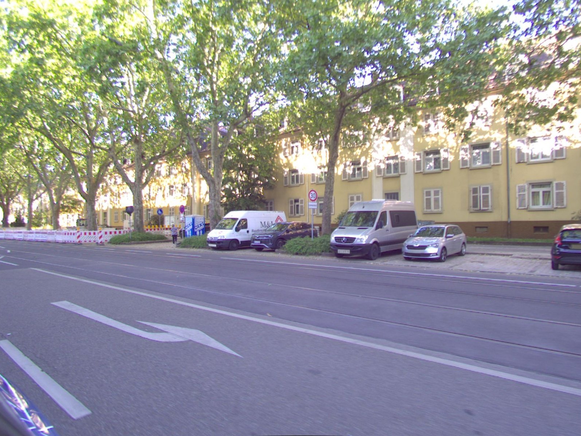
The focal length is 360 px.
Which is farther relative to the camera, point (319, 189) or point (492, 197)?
point (319, 189)

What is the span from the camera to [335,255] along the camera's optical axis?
16.9 m

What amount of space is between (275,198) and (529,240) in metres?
23.0

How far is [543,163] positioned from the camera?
22222 mm

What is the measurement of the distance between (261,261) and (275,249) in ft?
9.88

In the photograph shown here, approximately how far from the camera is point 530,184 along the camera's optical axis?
22708 millimetres

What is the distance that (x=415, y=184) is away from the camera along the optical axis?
27709 mm

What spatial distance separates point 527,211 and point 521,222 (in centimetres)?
76

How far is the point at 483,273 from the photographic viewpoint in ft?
39.2

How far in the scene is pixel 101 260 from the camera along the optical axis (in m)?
17.5

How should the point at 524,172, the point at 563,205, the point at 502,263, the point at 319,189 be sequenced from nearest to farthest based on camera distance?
the point at 502,263, the point at 563,205, the point at 524,172, the point at 319,189

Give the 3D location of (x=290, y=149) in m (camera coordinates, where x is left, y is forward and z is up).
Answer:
(-0.03, 36.52, 6.72)

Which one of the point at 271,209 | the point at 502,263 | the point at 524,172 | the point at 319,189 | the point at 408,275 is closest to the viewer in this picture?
the point at 408,275

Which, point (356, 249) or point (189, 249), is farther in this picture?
point (189, 249)

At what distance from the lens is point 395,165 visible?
29359 millimetres

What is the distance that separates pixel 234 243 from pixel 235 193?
46.9 ft

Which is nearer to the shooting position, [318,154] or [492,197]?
[492,197]

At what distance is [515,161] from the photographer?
23.2 meters

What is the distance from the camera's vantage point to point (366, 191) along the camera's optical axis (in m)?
30.5

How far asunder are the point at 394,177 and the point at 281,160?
1251cm

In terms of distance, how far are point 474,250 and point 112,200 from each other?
57.8 m

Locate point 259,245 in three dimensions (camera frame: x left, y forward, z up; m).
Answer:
(1.65, 19.65, -1.44)

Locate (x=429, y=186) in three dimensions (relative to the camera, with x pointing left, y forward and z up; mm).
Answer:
(-10527, 26986, 2317)
